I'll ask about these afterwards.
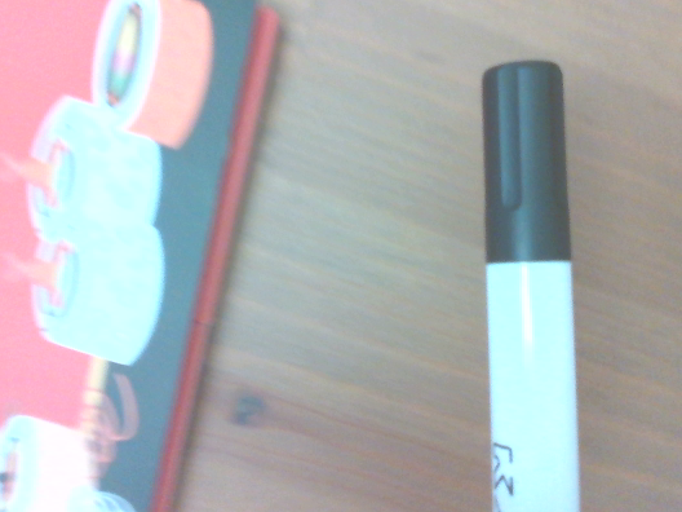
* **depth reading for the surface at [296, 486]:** 18cm
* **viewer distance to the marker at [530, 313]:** 13cm
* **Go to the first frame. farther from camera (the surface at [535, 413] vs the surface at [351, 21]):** the surface at [351, 21]
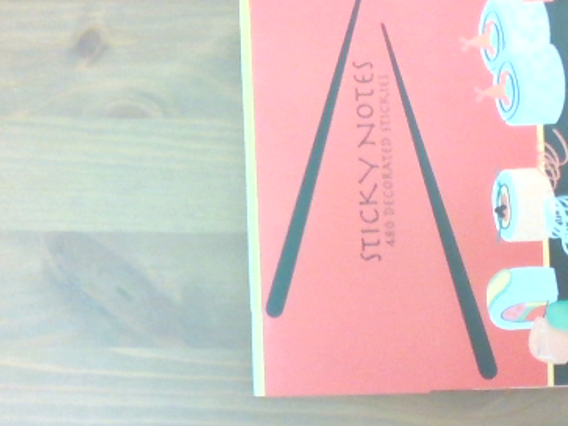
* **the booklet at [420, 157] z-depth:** 36cm
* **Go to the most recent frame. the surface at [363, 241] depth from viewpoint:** 36cm
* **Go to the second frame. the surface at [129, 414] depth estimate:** 37cm
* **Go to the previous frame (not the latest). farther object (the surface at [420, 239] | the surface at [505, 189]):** the surface at [420, 239]
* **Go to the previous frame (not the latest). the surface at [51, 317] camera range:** 17cm
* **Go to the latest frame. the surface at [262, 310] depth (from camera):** 36cm
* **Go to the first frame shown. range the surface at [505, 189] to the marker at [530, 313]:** 2cm
